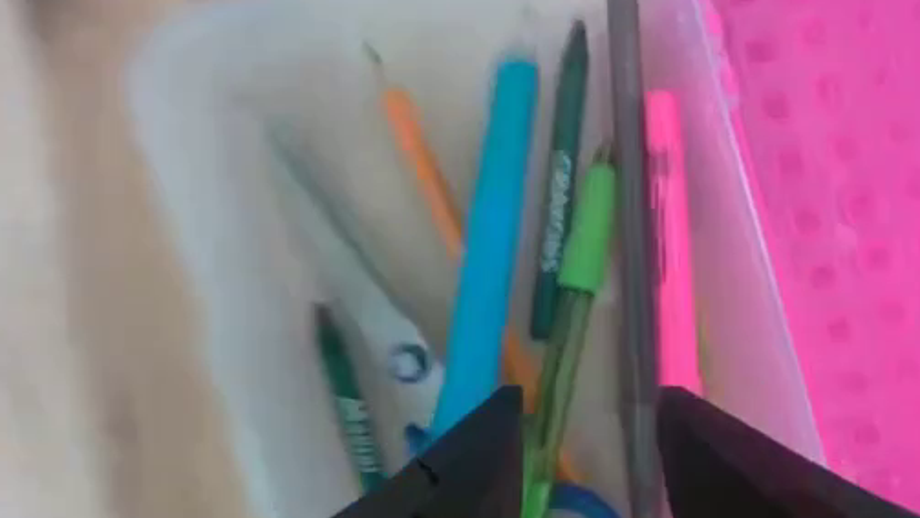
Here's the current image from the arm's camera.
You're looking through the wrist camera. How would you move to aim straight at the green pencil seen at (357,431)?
left: 6 cm / down: 4 cm
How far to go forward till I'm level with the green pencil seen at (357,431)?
5 cm
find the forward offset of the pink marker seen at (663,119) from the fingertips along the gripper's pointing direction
6 cm
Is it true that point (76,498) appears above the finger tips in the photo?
no
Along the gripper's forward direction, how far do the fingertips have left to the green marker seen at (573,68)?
8 cm
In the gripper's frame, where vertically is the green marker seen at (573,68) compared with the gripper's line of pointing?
up: 6 cm
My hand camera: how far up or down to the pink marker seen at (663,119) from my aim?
up: 5 cm
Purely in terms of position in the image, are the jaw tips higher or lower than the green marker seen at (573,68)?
lower
